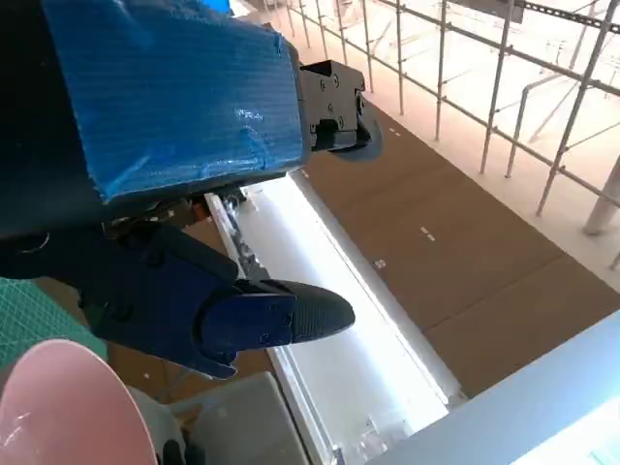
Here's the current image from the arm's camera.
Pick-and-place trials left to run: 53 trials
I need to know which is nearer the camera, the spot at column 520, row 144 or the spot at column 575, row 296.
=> The spot at column 575, row 296.
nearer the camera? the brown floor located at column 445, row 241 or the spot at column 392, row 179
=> The brown floor located at column 445, row 241 is the nearer one.
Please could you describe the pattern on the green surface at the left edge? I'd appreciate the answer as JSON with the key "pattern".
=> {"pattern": "grid lines"}
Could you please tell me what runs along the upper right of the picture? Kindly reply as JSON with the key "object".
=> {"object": "metal wire rack or grid"}
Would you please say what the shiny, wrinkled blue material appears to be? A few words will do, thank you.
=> Blue adhesive tape
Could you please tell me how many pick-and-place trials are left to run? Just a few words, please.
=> 53 trials
